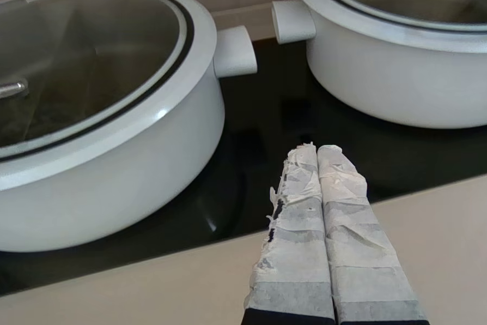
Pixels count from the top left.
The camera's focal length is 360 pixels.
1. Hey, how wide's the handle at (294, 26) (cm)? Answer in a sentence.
I'd put it at 4.3 cm.
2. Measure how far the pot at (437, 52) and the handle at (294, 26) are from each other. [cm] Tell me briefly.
Looks like 15.4 cm.
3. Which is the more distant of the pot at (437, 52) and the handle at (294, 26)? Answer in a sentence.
That's the handle.
